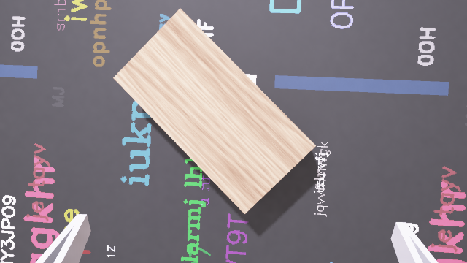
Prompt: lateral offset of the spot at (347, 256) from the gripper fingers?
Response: 2.7 inches to the right

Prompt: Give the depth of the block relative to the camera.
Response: About 8.8 inches

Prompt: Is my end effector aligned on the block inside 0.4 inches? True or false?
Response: False

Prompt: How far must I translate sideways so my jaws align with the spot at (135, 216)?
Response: 2.8 inches to the left

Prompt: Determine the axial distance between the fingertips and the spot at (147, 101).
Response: About 4.1 inches

